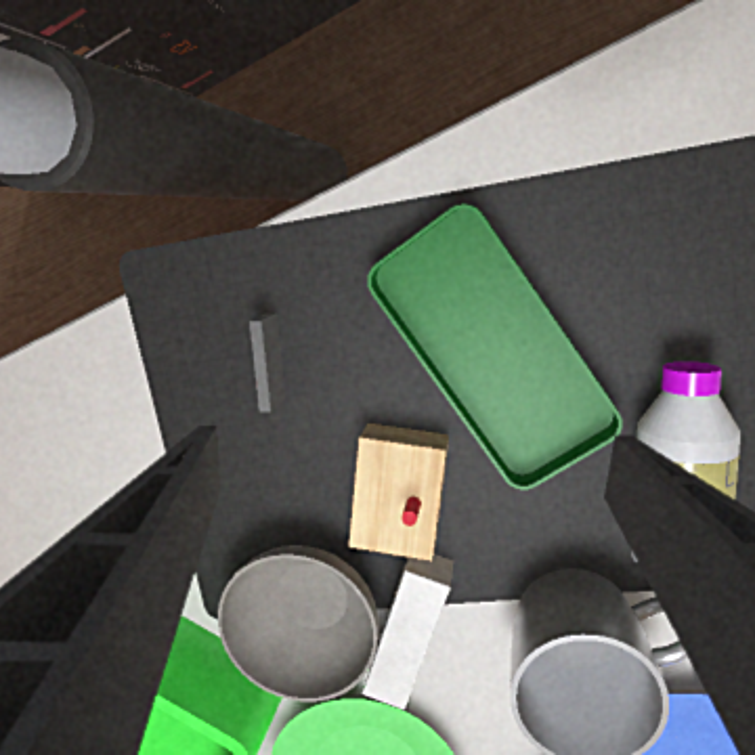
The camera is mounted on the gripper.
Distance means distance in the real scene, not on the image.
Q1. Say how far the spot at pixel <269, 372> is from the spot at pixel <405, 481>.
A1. ~109 mm

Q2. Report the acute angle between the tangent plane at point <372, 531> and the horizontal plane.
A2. ~0 degrees

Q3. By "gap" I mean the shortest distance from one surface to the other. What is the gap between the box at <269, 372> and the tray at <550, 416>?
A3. ~67 mm

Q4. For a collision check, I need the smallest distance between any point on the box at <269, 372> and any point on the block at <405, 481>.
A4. ~57 mm

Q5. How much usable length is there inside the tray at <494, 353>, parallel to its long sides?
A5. ~163 mm

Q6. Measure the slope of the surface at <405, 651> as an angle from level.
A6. ~0 degrees

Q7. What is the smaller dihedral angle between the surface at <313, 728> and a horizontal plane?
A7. ~22 degrees

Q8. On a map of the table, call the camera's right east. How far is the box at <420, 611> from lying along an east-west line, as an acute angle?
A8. ~73 degrees

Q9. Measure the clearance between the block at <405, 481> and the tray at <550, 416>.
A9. ~18 mm

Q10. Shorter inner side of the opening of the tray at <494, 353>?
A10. ~75 mm

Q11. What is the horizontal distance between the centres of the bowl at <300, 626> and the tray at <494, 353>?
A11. ~221 mm

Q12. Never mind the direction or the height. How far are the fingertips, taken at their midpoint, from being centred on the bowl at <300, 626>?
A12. ~232 mm

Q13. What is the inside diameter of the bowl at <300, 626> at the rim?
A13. ~103 mm

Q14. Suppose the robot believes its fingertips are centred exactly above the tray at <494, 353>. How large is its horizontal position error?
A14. ~29 mm

